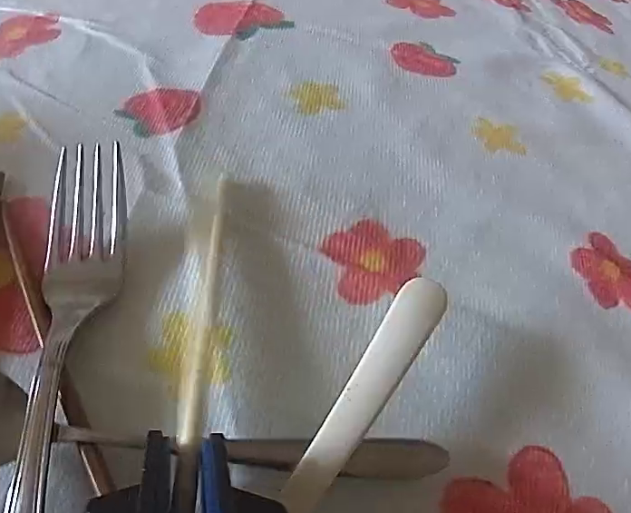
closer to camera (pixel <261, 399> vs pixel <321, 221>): pixel <261, 399>
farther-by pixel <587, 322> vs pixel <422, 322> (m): 0.03
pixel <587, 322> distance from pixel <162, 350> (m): 0.14
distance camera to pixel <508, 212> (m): 0.20
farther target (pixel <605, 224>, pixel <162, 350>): pixel <605, 224>
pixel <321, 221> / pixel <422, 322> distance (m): 0.06
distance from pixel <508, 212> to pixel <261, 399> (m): 0.12
